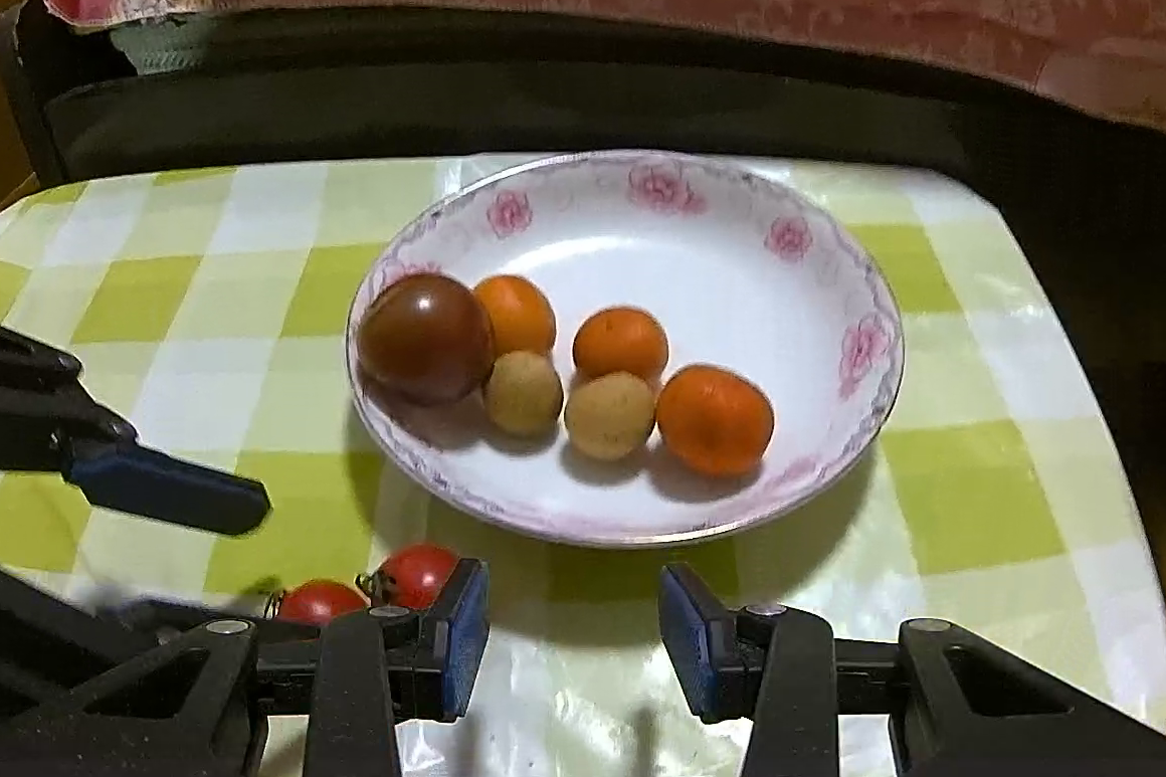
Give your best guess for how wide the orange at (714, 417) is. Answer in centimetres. 3.4 centimetres.
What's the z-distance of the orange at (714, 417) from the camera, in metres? 0.205 metres.
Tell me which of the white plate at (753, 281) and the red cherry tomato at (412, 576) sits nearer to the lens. The red cherry tomato.
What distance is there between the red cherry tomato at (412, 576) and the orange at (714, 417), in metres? 0.092 metres.
